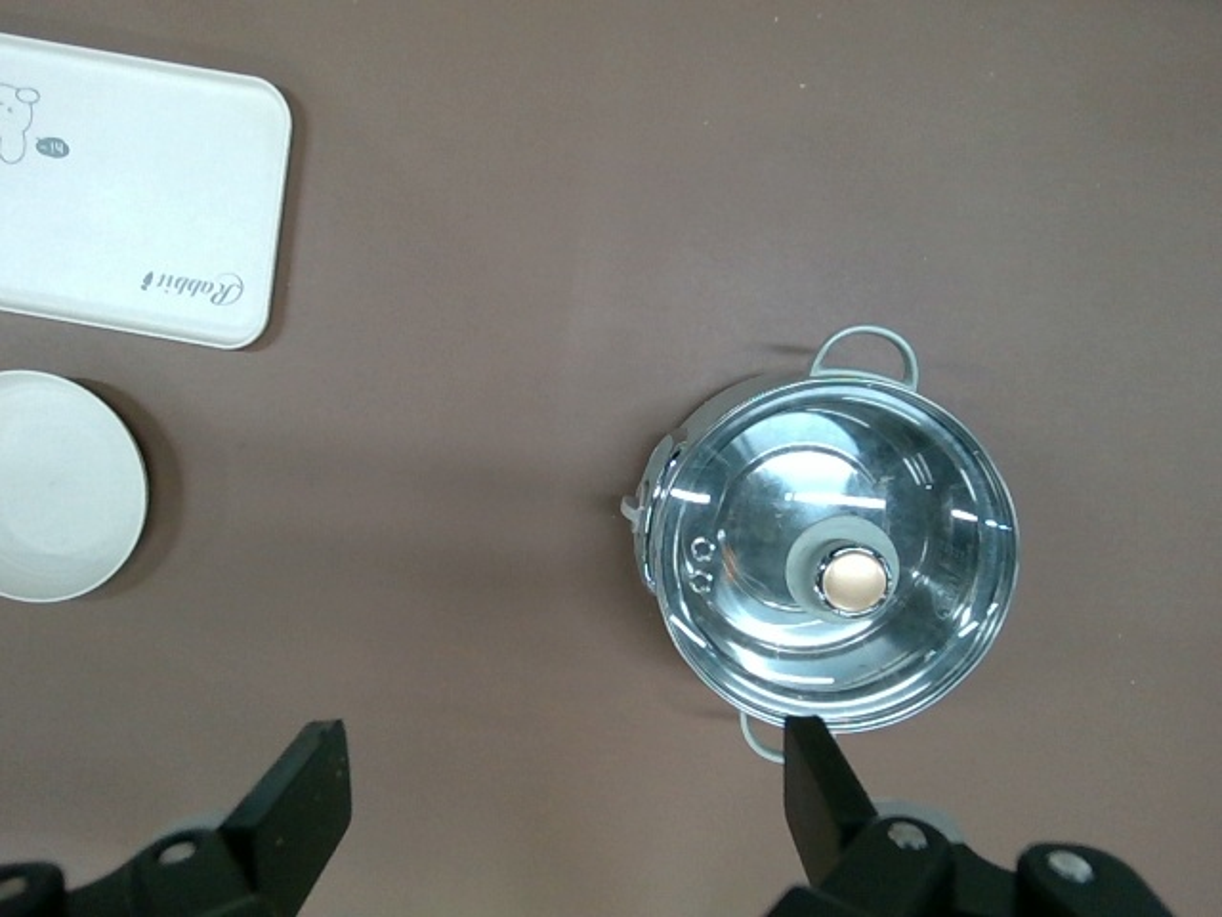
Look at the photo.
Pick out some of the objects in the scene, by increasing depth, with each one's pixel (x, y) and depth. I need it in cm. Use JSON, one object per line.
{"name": "silver metal pot", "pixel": [835, 545], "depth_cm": 44.3}
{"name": "white cutting board", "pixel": [138, 195], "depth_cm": 60.9}
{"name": "white plate", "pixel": [73, 480], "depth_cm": 63.8}

